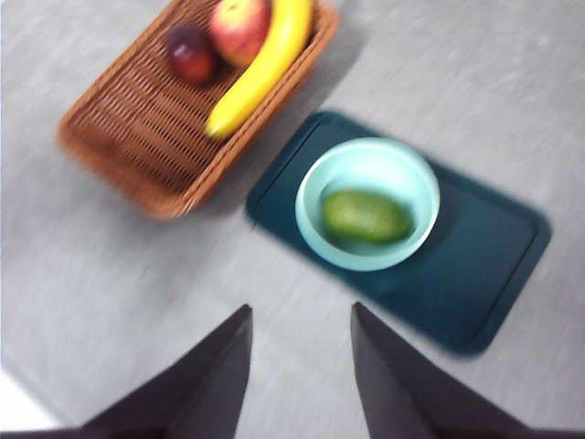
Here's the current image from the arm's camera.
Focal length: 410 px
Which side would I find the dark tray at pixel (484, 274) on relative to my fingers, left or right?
Right
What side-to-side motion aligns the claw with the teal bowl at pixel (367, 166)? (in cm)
6.4 centimetres right
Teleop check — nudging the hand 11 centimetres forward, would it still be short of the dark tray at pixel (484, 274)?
Yes
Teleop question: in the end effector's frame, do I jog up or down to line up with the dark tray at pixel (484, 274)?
Down
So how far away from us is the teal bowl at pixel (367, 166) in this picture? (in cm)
38.8 centimetres
